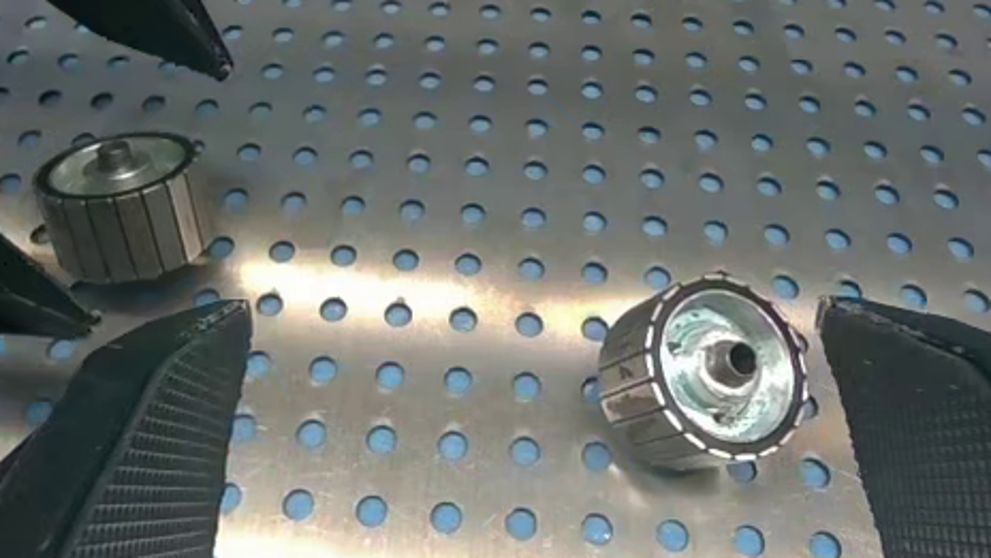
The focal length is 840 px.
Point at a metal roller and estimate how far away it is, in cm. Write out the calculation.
Position in the image: (122, 199)
Edges: (45, 222), (203, 196)
Apparent size = sqrt((203 - 45)^2 + (222 - 196)^2) = 160 px
Physical size ≈ 3.6 cm
Depth = focal length * physical size / apparent size = 840 * 3.6 / 160 = 18.9 cm
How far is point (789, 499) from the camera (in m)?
0.186
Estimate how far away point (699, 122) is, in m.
0.251
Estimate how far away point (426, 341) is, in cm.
20.9
